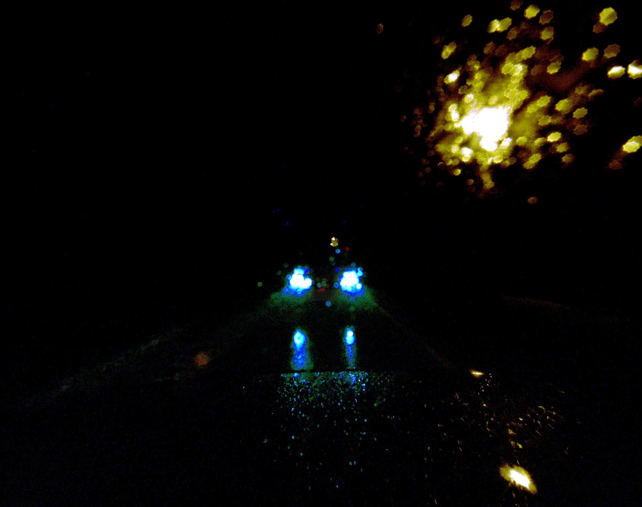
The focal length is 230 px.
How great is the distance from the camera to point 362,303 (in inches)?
299

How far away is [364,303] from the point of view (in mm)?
7602

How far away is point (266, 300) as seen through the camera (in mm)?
8413

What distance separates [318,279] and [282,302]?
95.3 inches

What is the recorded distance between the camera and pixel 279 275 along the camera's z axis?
1787cm

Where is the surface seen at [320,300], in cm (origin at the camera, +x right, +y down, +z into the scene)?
(-4, 119, 599)

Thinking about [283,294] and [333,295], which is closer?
[333,295]

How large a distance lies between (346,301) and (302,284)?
1268mm

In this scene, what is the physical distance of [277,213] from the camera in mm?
41833

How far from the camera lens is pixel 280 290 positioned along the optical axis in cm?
1071

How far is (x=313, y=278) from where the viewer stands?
21.0 feet

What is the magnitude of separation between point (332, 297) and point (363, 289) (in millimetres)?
5258

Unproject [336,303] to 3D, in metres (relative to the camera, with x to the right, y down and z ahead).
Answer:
(0.39, 1.29, 6.08)

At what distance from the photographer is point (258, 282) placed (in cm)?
1357

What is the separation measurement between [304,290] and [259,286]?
6639mm

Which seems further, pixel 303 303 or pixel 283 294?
pixel 283 294

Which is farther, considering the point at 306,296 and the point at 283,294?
the point at 283,294

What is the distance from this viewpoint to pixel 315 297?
603 cm

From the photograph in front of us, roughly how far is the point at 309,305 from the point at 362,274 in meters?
13.5

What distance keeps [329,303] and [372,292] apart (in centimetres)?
412

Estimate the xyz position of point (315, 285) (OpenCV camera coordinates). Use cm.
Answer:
(-18, 78, 601)
